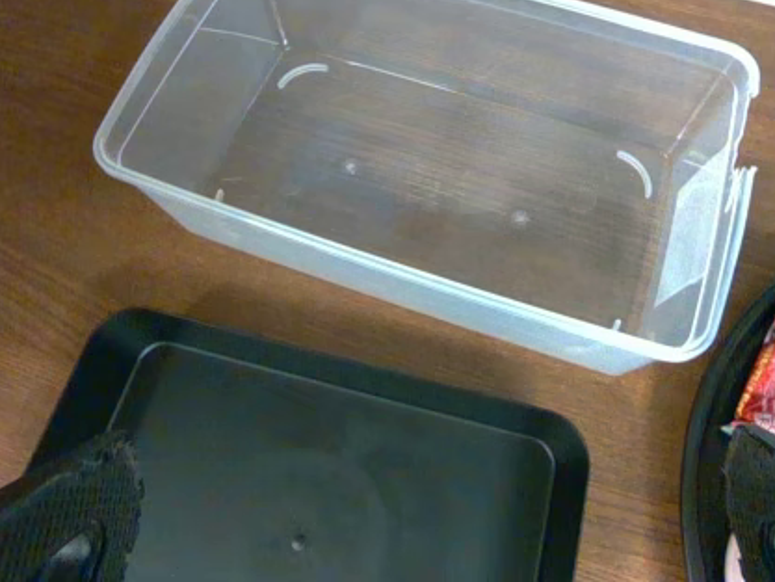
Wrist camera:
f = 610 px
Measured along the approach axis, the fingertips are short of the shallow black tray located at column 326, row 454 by 7 inches.
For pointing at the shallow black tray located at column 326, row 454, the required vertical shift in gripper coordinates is down.
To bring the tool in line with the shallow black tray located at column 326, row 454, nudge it left.
